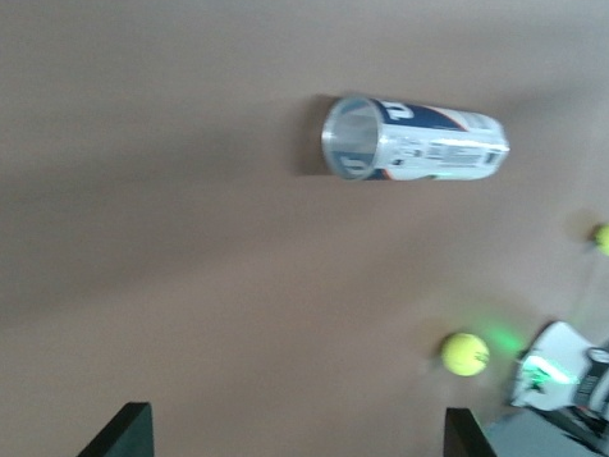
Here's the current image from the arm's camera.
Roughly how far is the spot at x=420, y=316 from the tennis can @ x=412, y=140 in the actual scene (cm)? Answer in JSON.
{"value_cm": 34.0}
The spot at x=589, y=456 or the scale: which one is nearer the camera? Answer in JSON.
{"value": null}
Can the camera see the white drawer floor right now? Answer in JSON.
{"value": false}
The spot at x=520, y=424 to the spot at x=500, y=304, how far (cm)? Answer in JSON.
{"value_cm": 41.9}
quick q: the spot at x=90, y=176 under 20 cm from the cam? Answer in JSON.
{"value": false}
